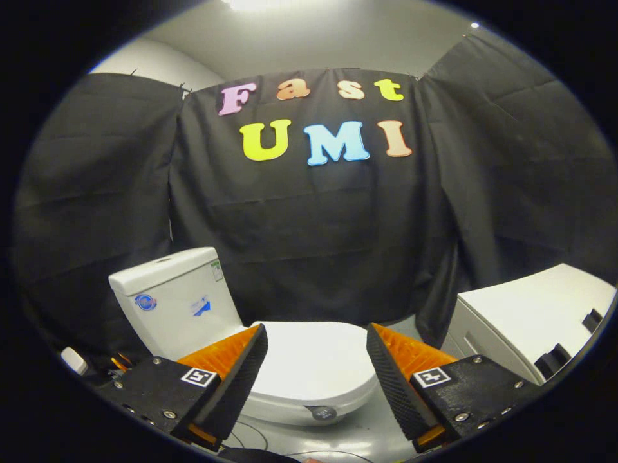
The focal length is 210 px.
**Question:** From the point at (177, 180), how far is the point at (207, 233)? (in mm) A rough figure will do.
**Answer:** 447 mm.

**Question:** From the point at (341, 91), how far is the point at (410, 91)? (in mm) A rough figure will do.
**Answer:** 500 mm.

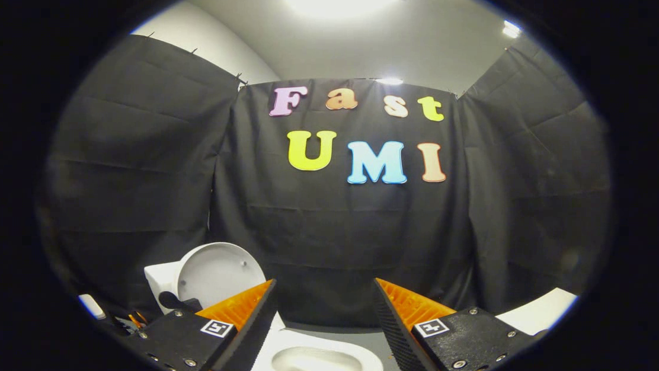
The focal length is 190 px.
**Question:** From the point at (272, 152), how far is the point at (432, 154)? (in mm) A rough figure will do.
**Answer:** 1031 mm.

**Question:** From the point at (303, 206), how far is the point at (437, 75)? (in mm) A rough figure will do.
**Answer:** 3212 mm.

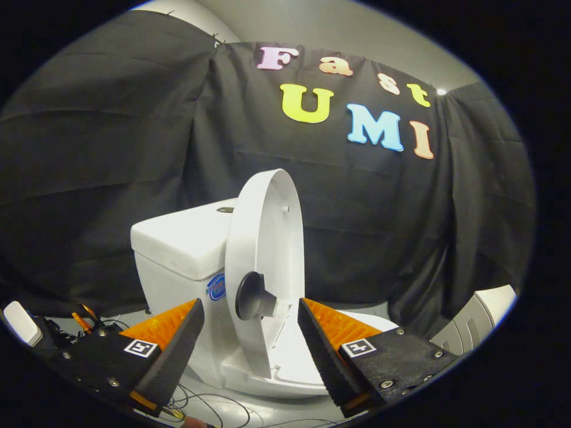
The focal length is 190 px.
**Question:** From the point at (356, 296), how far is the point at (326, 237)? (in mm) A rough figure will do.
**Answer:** 525 mm.

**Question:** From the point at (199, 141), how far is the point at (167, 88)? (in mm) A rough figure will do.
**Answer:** 422 mm.

